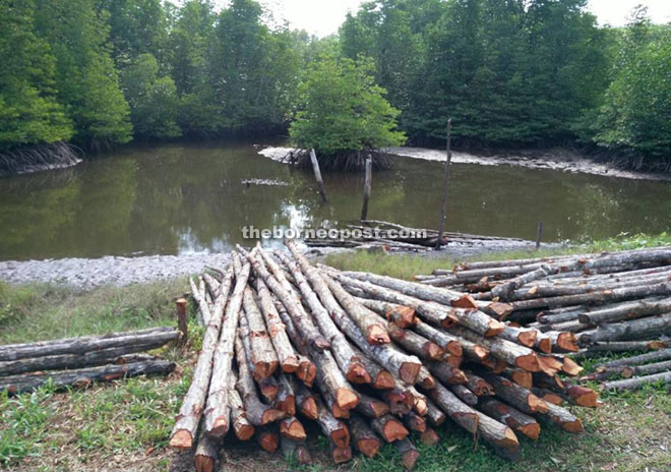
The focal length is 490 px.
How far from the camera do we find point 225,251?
13250 millimetres

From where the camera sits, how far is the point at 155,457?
3.96m

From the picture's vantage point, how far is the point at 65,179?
73.3ft

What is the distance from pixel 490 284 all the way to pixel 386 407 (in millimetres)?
2865

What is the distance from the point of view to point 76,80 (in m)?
26.6

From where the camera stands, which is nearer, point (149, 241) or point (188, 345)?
point (188, 345)

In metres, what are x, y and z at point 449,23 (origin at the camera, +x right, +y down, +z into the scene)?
(7.92, -14.68, 33.78)

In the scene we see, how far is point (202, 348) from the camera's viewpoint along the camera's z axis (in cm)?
479

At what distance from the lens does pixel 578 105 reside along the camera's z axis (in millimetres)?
30703

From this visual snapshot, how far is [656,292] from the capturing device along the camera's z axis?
5.61 m

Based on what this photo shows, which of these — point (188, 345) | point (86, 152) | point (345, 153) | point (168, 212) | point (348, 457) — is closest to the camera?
point (348, 457)

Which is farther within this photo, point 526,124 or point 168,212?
point 526,124

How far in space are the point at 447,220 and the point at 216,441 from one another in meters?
13.8

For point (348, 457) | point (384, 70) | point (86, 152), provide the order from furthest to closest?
point (384, 70) → point (86, 152) → point (348, 457)

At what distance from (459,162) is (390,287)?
2504 centimetres

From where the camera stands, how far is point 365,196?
1474 cm

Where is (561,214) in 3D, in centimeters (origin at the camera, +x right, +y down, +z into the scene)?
(813, -79, 1753)

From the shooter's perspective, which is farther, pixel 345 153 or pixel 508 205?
pixel 345 153

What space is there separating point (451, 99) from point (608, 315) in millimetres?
29444

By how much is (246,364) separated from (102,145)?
2975cm

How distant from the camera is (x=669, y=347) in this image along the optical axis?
534 cm

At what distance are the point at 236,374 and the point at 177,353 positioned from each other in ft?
4.65

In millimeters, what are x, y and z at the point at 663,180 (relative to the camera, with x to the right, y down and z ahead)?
(15338, -2592, 22812)
